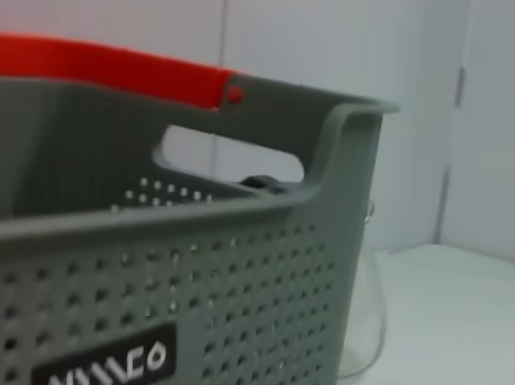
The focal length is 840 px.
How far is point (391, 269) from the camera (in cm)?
86.6
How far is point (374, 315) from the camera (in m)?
0.578
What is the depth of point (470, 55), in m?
0.954
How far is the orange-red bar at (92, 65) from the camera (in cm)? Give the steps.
Physical size ≈ 2.4 cm
Opposite edges: (90, 83), (96, 44)
Size in pixels = √((96 − 90)² + (83 − 44)²) = 39 px
Depth = focal length × physical size / size in pixels = 840 × 2.4 / 39 = 51.7 cm
